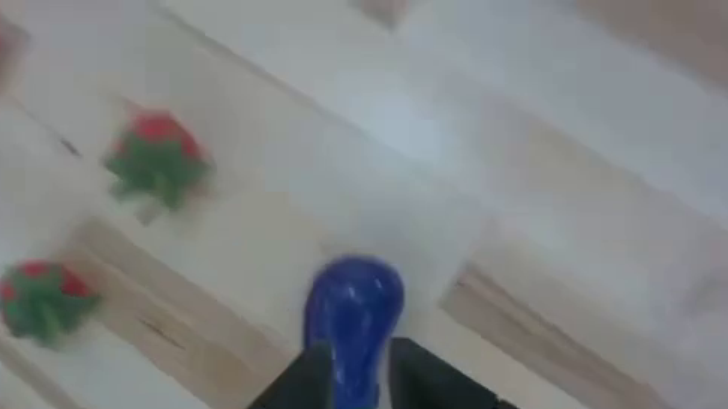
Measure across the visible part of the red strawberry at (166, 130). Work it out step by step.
Real size ≈ 2.4 cm
Opposite edges: (136, 119), (195, 141)
Size in pixels = √((195 - 136)² + (141 - 119)²) = 63 px
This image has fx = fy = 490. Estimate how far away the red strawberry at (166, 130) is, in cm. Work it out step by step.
Distance = focal length × real size / size in pixels = 490 × 2.4 / 63 = 18.7 cm
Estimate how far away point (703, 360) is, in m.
0.18
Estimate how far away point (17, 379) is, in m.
0.22
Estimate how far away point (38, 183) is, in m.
0.23
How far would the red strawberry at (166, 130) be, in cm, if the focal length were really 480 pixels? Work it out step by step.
Distance = focal length × real size / size in pixels = 480 × 2.4 / 63 = 18.3 cm
